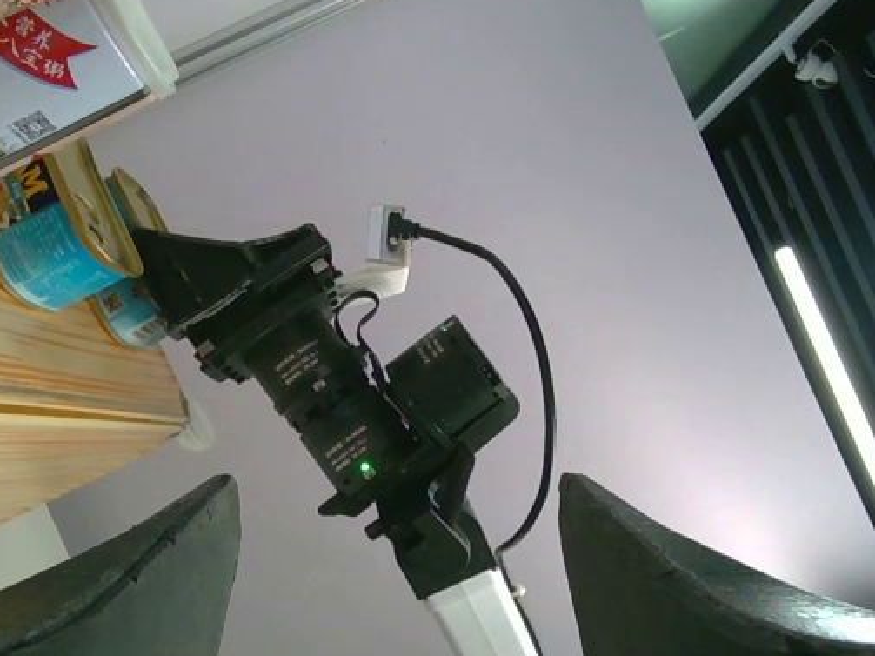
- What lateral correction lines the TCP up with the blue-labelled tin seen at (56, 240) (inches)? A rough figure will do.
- It comes to 6 inches left.
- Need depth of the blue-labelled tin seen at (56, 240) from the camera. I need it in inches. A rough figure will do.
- Maybe 12 inches.
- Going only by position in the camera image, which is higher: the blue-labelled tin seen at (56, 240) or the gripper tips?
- In the camera image, the blue-labelled tin seen at (56, 240) appears higher than the gripper tips.
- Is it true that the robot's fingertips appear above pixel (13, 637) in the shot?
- Yes.
